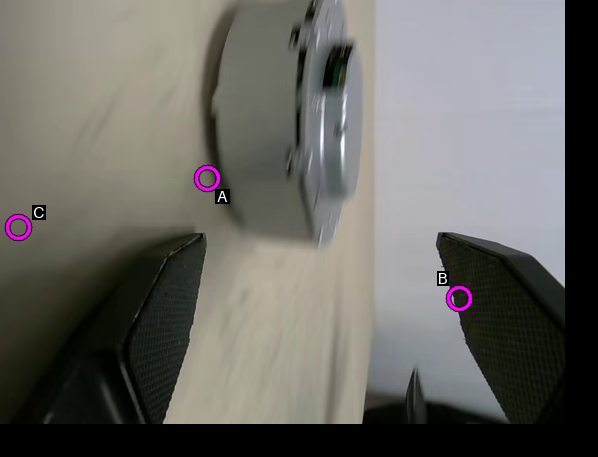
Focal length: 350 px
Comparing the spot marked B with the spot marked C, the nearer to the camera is the spot marked C.
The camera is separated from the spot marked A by 11 cm.
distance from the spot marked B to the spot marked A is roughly 8 cm
